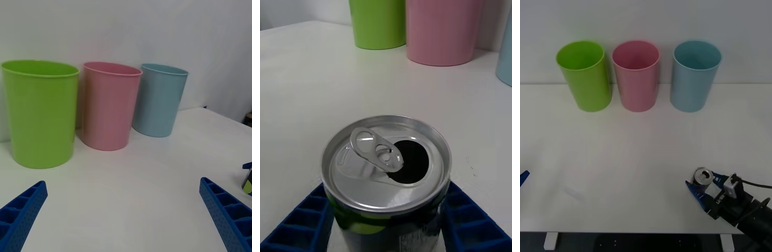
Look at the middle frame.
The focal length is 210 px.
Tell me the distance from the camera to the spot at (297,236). approximately 9.3 centimetres
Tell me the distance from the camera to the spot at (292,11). approximately 98.5 centimetres
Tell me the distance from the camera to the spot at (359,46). approximately 54.3 centimetres
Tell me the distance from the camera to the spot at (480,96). approximately 31.5 centimetres
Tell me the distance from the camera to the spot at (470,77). approximately 37.1 centimetres
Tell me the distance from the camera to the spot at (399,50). approximately 51.5 centimetres
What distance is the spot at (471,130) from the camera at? approximately 25.2 centimetres
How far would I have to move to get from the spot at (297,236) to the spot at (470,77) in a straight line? approximately 36.6 centimetres
